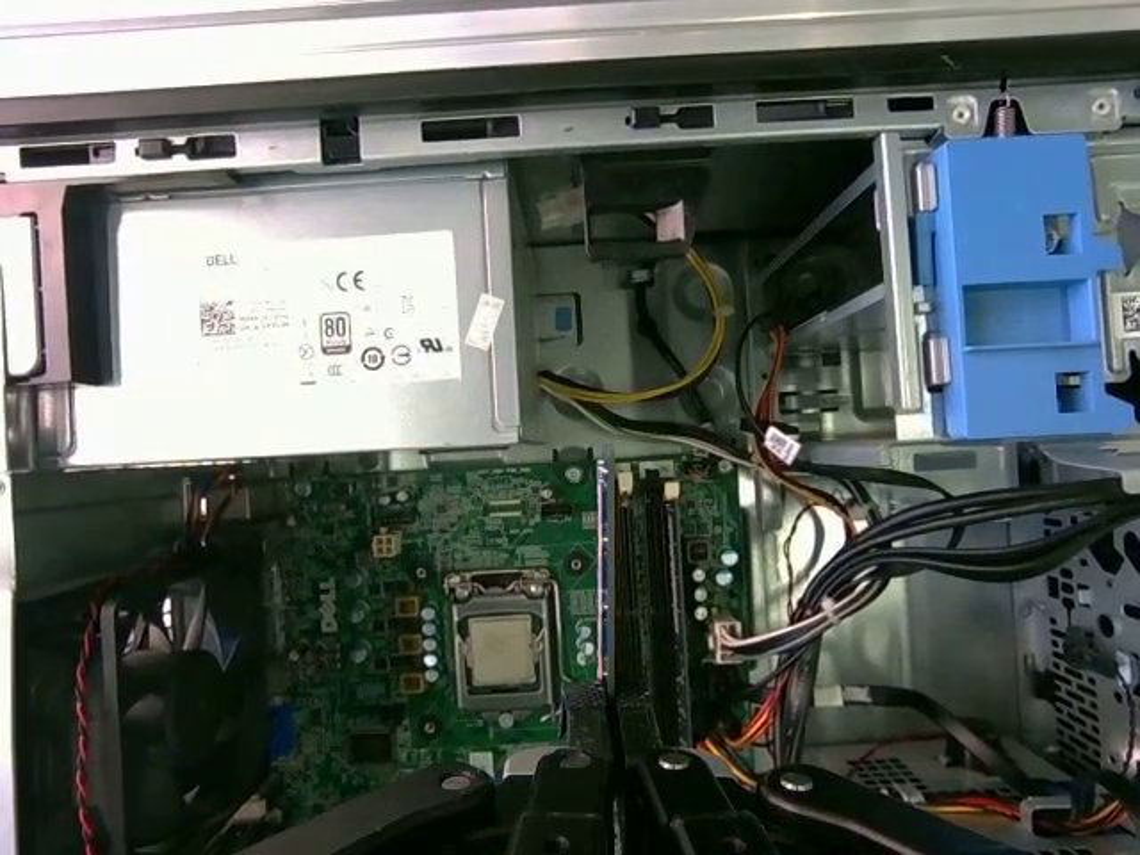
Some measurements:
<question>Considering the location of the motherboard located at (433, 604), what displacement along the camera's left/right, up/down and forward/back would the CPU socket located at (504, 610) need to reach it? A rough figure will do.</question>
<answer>left 34 millimeters; up 2 millimeters; forward 4 millimeters</answer>
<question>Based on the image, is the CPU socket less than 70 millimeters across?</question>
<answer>yes</answer>
